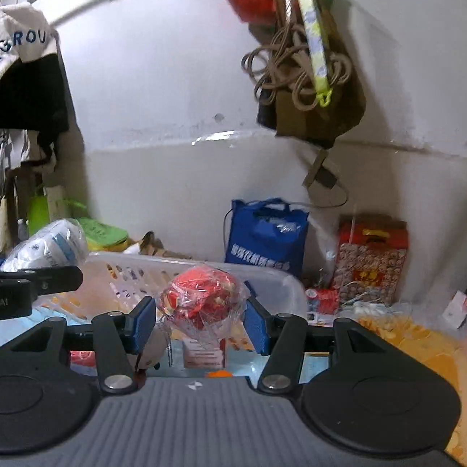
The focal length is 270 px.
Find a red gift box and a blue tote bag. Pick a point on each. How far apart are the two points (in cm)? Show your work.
Red gift box: at (370, 258), depth ≈ 77.7 cm
Blue tote bag: at (266, 236), depth ≈ 77.5 cm
Gap across the image ≈ 39.1 cm
Depth gap = 77.7 − 77.5 = 0.2 cm
Total distance = √(gap across the image² + depth gap²) = √(39.1² + 0.2²) = 39.1 cm
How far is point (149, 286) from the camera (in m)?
0.325
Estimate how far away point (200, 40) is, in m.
0.748
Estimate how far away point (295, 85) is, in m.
0.507
